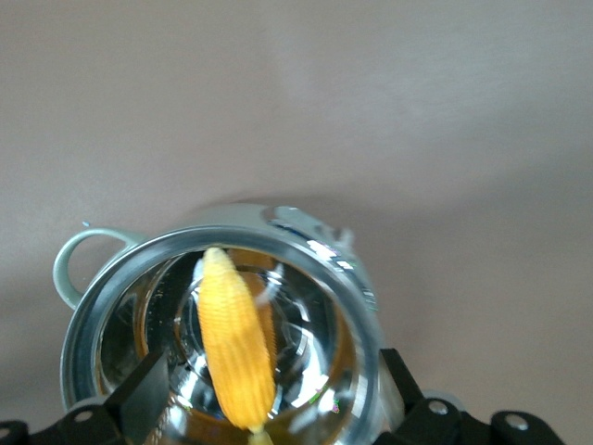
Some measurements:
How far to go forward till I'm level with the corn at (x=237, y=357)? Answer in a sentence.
Counting only the direction the gripper points, the corn at (x=237, y=357) is ahead of the jaw tips by 0.09m.
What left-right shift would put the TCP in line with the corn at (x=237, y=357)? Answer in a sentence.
The side offset from the fingertips to the corn at (x=237, y=357) works out to 0.03m left.
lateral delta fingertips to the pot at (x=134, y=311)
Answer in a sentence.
The sideways correction needed to align the end effector with the pot at (x=134, y=311) is 0.12m left.
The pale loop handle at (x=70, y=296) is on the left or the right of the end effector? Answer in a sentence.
The pale loop handle at (x=70, y=296) lies to the gripper's left.
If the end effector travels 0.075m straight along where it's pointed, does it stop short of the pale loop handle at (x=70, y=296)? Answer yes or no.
Yes
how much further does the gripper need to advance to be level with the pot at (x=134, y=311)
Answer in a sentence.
Looking down the gripper's axis, the fingertips are behind the pot at (x=134, y=311) by 0.13m.
